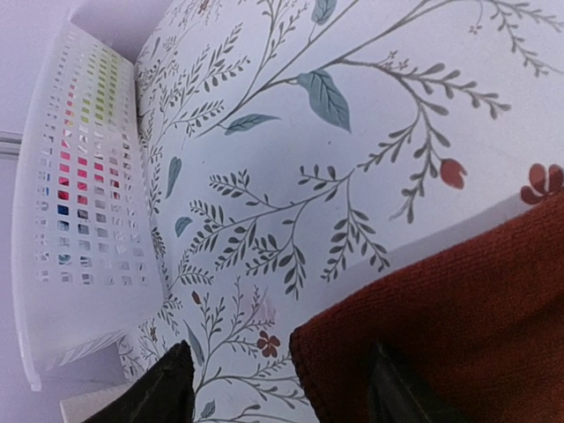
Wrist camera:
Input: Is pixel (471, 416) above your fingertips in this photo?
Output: no
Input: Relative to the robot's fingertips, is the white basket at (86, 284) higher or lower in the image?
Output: higher
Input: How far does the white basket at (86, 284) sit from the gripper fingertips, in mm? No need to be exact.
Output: roughly 120 mm
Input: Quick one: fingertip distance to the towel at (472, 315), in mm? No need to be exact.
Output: roughly 63 mm
